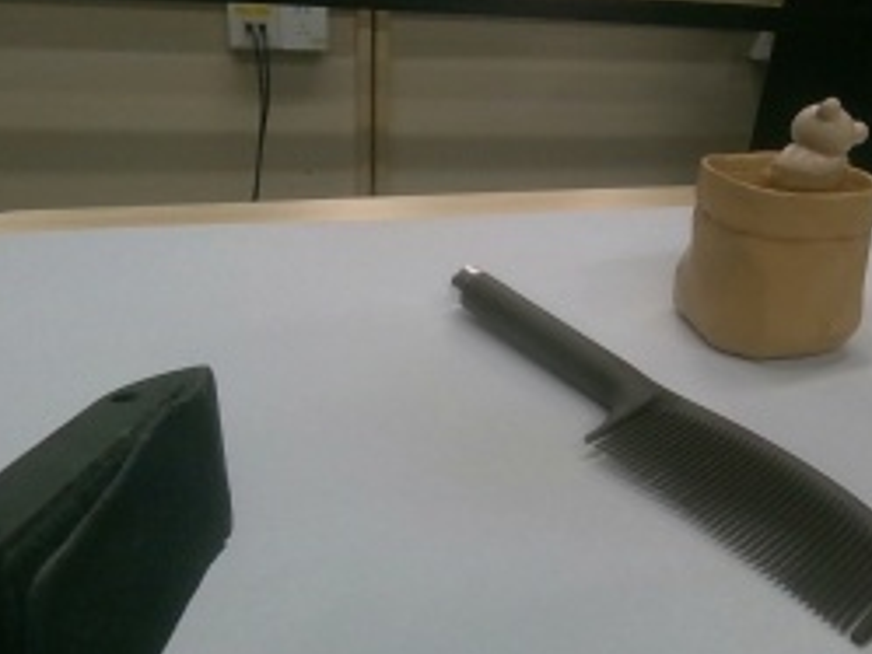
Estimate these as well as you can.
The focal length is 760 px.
* **width across the tan pouch-like cup:** 7.5 centimetres.
* **measured depth of the handle:** 30.8 centimetres.
* **est. distance the black comb located at (x=779, y=512) to the tan pouch-like cup located at (x=768, y=274):** 11.2 centimetres.
